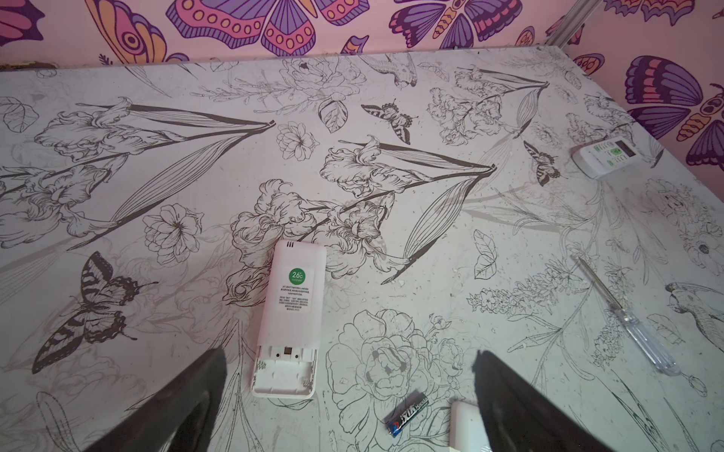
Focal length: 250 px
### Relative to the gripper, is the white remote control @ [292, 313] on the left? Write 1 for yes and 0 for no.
1

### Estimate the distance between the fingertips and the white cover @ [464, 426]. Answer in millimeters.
203

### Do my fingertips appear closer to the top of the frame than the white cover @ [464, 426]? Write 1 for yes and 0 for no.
1

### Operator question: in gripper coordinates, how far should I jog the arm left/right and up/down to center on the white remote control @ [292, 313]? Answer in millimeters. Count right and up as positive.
-48, -85

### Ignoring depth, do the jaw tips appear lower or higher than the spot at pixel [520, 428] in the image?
higher

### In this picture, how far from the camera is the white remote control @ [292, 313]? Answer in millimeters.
230

